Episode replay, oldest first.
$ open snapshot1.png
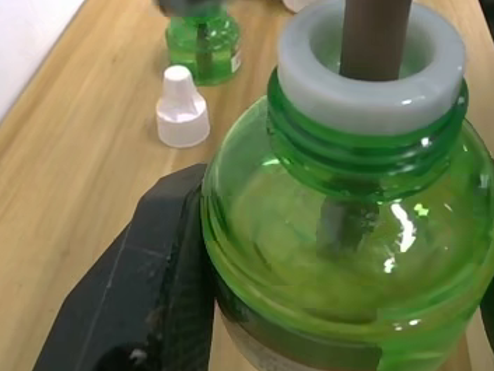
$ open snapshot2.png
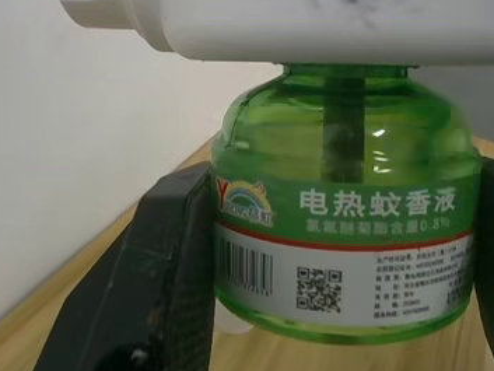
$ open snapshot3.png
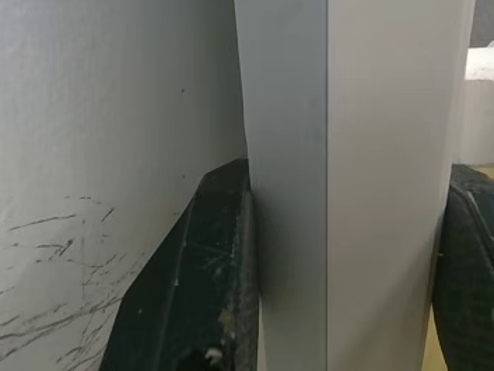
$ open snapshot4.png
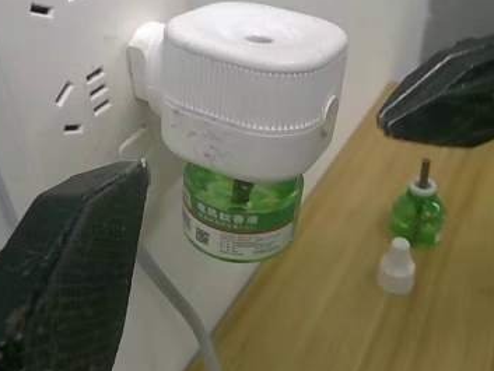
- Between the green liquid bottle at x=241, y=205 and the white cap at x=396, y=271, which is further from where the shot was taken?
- The white cap.
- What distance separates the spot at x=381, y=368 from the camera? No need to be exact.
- 36 cm.
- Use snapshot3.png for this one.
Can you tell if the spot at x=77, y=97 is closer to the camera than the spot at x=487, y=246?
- No.
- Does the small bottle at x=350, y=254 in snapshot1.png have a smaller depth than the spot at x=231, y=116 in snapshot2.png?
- Yes.
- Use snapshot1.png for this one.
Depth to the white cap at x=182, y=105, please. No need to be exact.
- 29 cm.
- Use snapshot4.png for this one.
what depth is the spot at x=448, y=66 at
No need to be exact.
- 16 cm.
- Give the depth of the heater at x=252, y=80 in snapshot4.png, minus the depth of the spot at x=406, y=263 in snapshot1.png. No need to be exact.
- 9 cm.
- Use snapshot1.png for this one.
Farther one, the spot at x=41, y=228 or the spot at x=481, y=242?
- The spot at x=41, y=228.
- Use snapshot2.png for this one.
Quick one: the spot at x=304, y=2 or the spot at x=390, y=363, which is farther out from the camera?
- The spot at x=390, y=363.
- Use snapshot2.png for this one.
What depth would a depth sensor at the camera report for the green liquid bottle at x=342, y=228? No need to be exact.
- 7 cm.
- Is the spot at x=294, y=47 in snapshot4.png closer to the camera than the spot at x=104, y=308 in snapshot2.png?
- No.
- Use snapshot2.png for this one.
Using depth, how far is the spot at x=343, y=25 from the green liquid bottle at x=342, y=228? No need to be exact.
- 3 cm.
